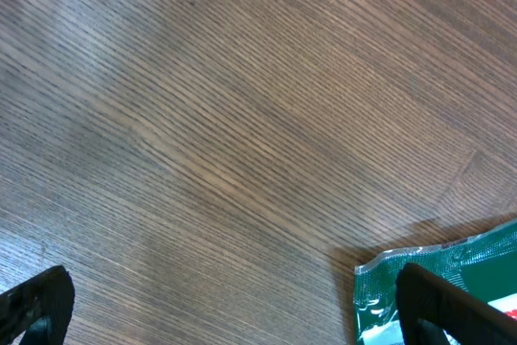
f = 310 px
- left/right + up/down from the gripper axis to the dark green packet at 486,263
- You'd move 14.3 cm to the right and 5.0 cm down.
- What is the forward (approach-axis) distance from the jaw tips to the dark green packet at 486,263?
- About 6.3 cm.
